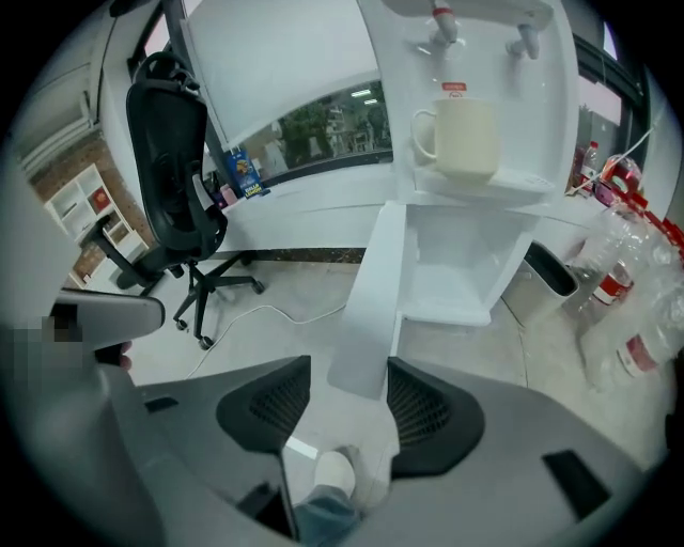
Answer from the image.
Prompt: Given 30 centimeters, is point (205, 247) nearer the camera than that? Write 1 for yes and 0 for no.
Response: 0

Prompt: Under 7.7 centimeters from the camera, point (462, 181)? Write 1 for yes and 0 for no.
Response: 0

Prompt: Any idea how far point (290, 305) is from point (205, 247)? Round it. Tell me briefly.
Response: Roughly 44 centimeters in a straight line.

Prompt: Checking: how far is point (297, 412) from point (450, 249)? Round it. Tell me briefly.
Response: About 56 centimeters apart.

